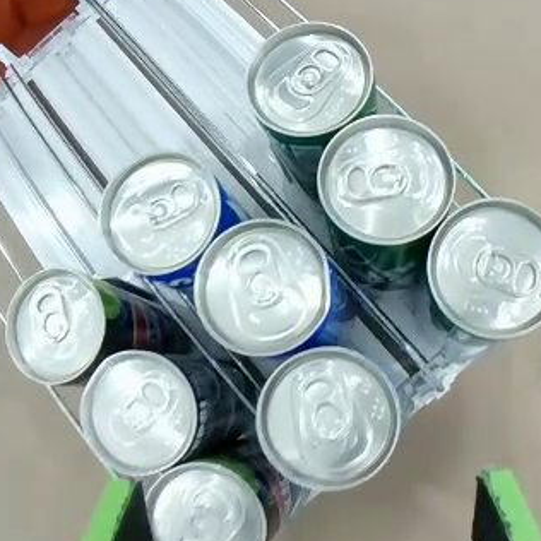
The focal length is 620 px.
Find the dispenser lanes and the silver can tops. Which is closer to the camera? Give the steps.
Dispenser lanes: pixel (130, 43), depth ≈ 40.2 cm
Silver can tops: pixel (259, 285), depth ≈ 22.7 cm
Compare the depths: 22.7 < 40.2
Closer: silver can tops
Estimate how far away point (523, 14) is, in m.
0.376
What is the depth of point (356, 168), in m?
0.227
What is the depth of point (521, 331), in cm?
21.2
